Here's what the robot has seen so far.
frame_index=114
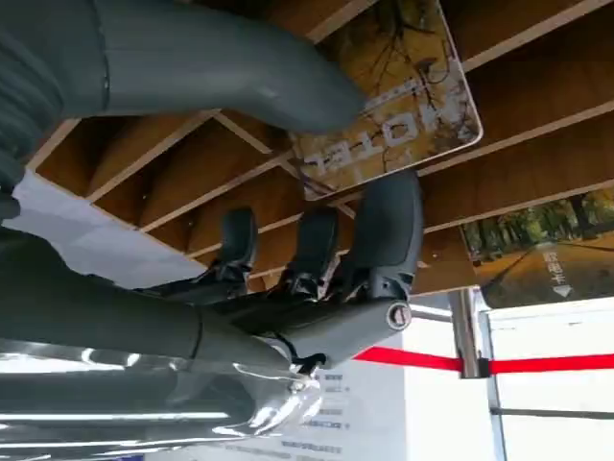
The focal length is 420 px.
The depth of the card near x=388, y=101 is 11.1cm.
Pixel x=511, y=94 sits 12.4cm from the camera.
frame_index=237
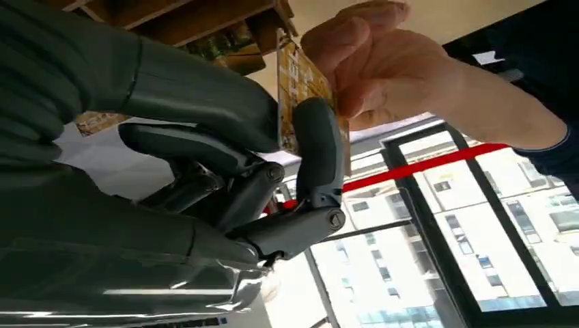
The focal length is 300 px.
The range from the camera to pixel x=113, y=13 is 20.6cm.
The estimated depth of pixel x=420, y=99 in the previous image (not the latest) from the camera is 10.6cm.
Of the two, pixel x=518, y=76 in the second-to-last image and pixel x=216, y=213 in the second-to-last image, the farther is pixel x=216, y=213 in the second-to-last image.
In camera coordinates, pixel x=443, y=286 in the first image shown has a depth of 17.4cm.
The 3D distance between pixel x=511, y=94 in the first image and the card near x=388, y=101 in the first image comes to 4.3cm.
